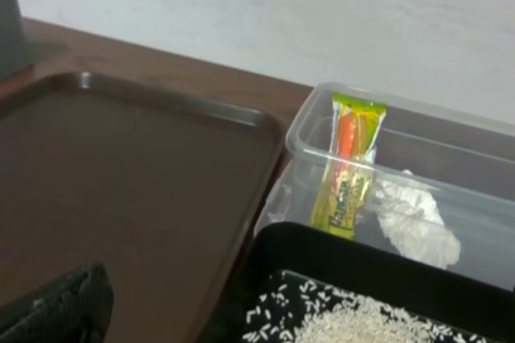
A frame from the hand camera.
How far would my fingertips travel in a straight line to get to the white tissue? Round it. ~0.25 m
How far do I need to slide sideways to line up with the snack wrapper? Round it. 0.05 m to the right
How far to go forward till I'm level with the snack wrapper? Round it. ~0.26 m
